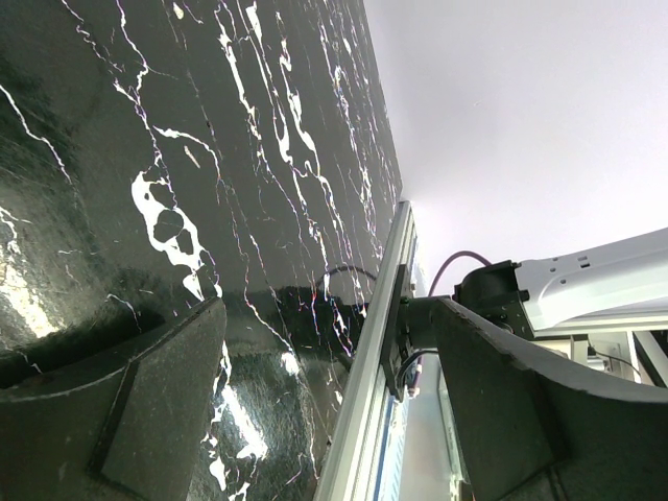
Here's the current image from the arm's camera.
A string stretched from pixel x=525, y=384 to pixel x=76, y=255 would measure 5 inches.
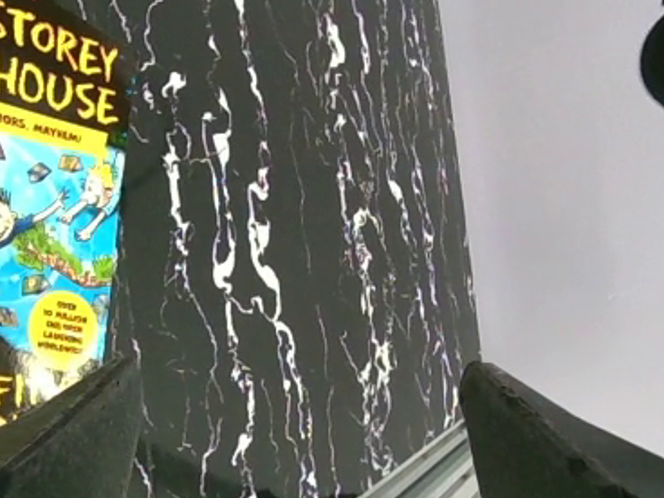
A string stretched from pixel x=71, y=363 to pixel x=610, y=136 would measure 24 inches.
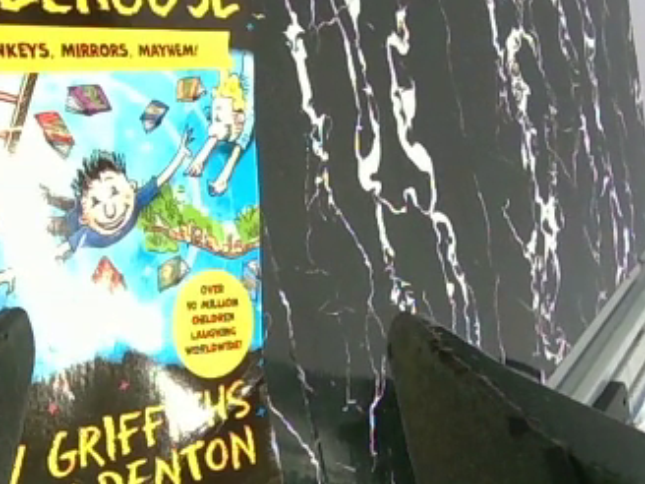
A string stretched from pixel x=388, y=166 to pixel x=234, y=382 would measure 6 inches.
